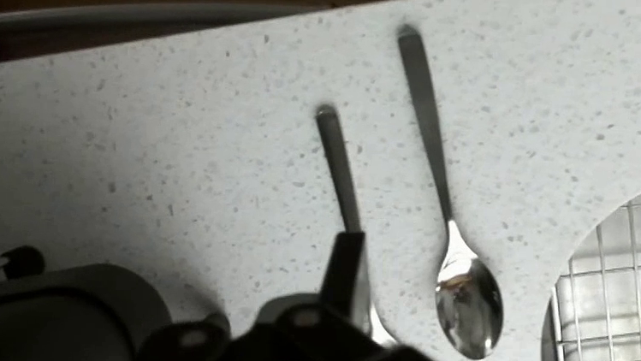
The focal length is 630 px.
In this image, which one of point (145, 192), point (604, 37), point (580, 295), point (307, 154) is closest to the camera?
point (604, 37)

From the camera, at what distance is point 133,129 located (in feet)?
1.122

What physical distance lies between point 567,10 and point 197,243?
221mm

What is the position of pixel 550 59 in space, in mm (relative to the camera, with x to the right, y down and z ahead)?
(108, -57, 283)

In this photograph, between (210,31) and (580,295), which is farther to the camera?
(580,295)

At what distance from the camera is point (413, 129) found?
1.002 feet

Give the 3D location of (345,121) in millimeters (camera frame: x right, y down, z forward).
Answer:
(13, -29, 313)

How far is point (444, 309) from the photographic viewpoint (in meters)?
0.305

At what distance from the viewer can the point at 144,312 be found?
0.276 metres

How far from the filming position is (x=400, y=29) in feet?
0.977

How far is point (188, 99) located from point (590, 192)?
205 millimetres

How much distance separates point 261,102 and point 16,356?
155mm

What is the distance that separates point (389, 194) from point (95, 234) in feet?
0.533

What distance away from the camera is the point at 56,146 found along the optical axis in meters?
0.354

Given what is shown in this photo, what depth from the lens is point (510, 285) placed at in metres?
0.309

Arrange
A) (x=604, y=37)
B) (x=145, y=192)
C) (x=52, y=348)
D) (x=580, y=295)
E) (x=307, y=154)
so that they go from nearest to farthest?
(x=52, y=348)
(x=604, y=37)
(x=307, y=154)
(x=145, y=192)
(x=580, y=295)

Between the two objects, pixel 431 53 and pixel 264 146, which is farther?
pixel 264 146

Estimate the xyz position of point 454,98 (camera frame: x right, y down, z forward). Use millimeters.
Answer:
(65, -40, 297)

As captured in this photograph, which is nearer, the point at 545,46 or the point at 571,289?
the point at 545,46

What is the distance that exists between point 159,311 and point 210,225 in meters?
0.068

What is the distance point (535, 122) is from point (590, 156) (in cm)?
3.1

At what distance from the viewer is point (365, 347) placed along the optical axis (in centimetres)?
10.7

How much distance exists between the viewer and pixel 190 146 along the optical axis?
1.103 feet
